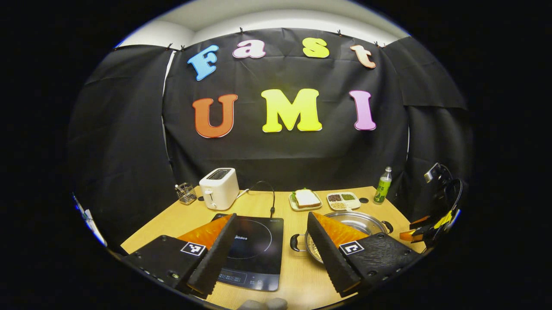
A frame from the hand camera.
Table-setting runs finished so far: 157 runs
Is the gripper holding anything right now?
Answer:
No, the gripper's jaws are open with nothing between them.
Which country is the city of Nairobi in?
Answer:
Nairobi is in Kenya.
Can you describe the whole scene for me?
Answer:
A wooden table holds kitchen things, including a white toaster, a black cooktop, a metal pot and some bread. Black cloth hangs behind it with large colourful letters on it, and two gripper jaws reach in from the bottom.
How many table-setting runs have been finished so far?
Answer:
157 runs
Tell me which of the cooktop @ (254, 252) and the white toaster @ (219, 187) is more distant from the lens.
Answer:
white toaster
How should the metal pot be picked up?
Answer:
Grip it by a side handle and keep it level.
